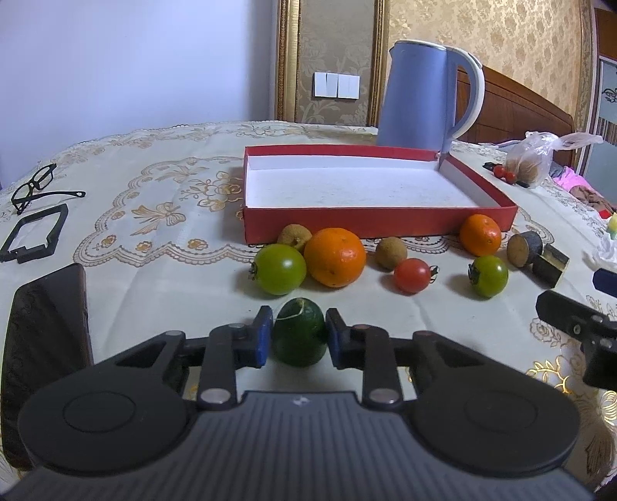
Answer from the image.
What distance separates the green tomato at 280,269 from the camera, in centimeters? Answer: 18.2
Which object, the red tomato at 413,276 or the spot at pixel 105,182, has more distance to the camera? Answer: spot at pixel 105,182
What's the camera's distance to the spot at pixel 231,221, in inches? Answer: 10.7
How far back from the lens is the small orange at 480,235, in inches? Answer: 9.0
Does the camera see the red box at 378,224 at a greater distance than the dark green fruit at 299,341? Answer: yep
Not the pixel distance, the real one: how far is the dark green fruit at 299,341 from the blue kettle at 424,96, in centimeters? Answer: 46.6
